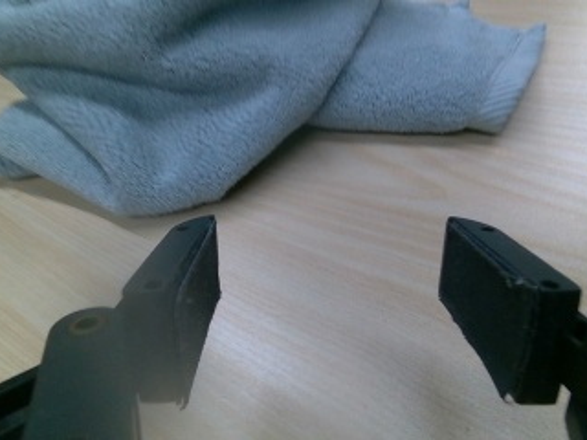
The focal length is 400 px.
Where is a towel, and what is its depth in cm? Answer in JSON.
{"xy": [182, 90], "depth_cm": 18.9}
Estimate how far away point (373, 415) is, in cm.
12.3
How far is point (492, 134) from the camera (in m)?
0.20
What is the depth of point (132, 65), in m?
0.18
